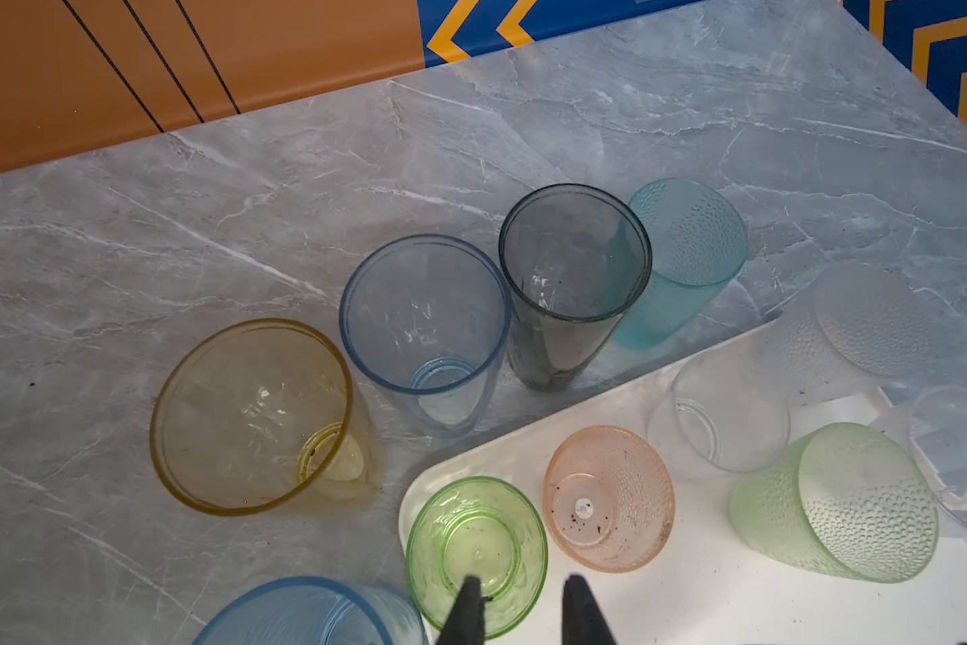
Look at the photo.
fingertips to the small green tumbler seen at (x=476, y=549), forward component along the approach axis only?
0.154 m

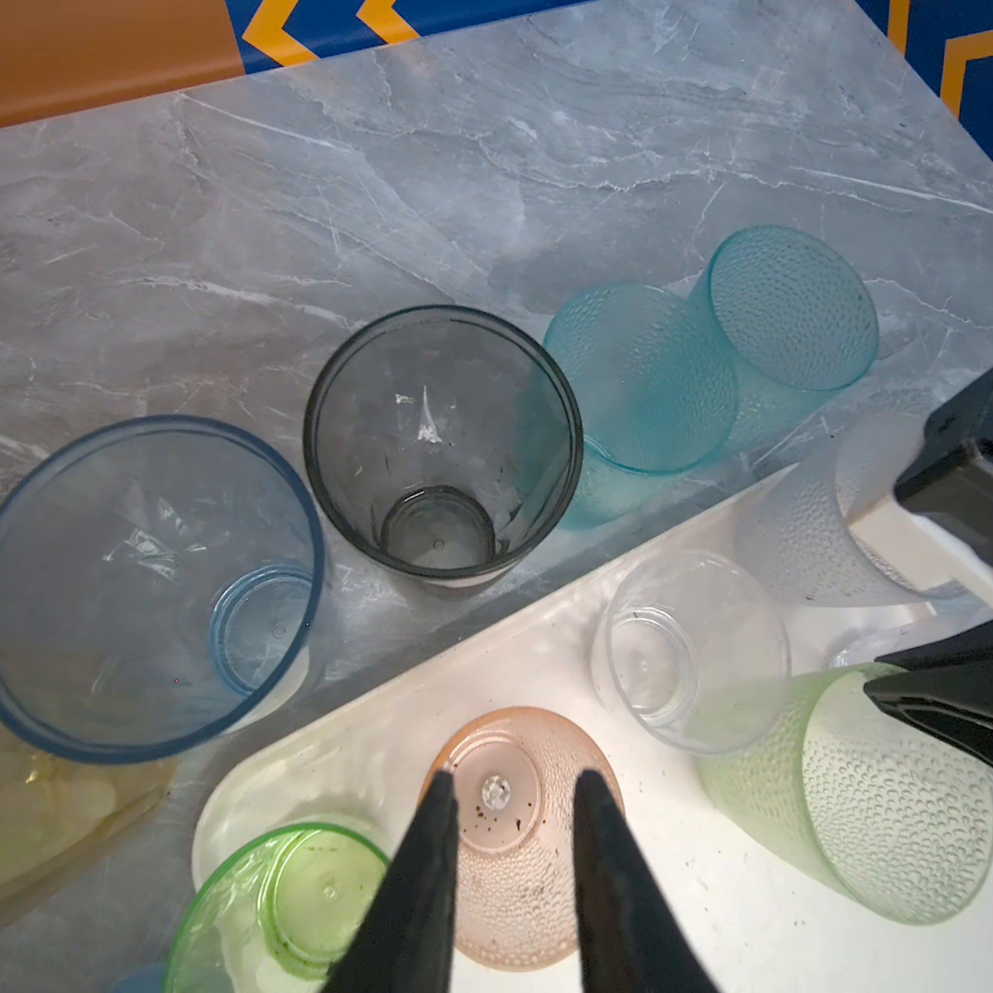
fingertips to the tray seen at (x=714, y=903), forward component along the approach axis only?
0.090 m

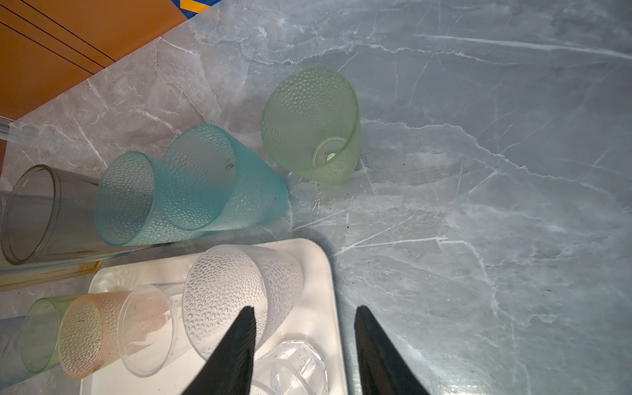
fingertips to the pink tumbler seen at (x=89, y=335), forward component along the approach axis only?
0.080 m

